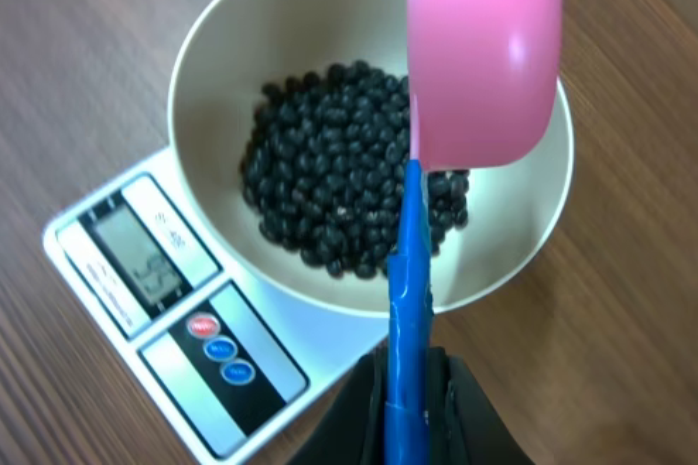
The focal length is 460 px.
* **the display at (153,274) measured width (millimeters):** 18
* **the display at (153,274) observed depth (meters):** 0.23
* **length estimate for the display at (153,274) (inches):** 2
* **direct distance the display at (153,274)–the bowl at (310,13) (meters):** 0.15
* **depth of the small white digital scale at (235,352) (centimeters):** 22
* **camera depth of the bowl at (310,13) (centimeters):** 22
